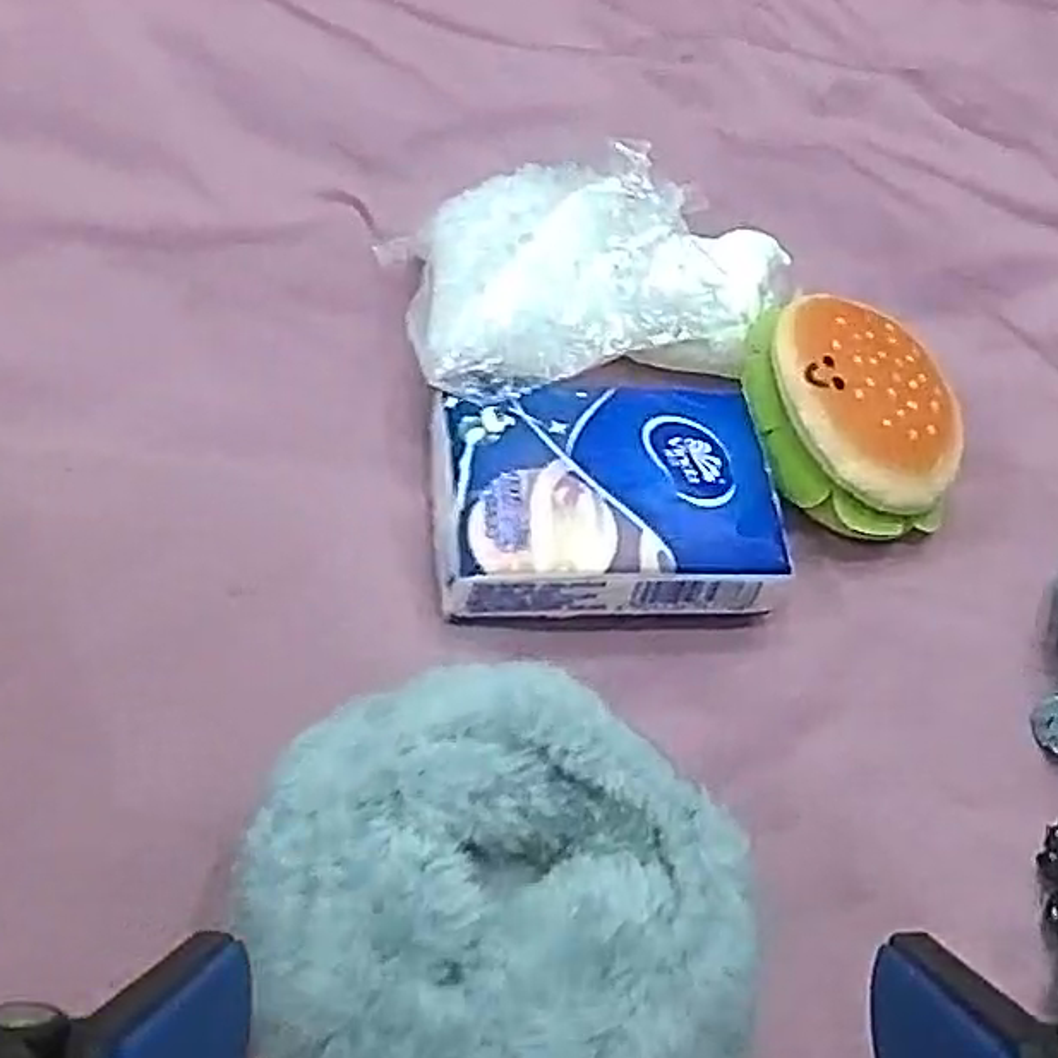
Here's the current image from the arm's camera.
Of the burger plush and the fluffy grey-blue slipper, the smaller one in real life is the burger plush.
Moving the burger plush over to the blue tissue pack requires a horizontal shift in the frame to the left.
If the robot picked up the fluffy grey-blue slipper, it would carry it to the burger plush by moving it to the right in the frame.
